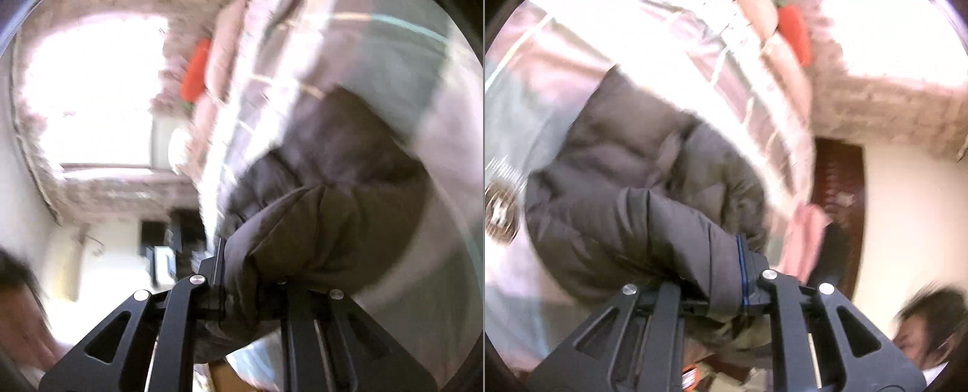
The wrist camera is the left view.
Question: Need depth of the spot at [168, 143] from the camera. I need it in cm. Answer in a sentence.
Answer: The spot at [168, 143] lies at roughly 157.4cm from the camera.

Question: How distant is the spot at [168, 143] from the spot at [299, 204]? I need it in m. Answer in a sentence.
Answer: The segment joining the spot at [299, 204] and the spot at [168, 143] has a length of 1.705m.

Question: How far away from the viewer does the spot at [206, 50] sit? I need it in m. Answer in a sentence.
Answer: The spot at [206, 50] sits 0.926m from the camera.

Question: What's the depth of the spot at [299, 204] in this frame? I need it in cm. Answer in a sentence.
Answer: In camera coordinates, the spot at [299, 204] has a depth of 9.0cm.

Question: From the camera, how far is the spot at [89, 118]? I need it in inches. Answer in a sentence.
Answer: The camera is separated from the spot at [89, 118] by 44.4in.

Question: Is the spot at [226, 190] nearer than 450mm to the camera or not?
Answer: no

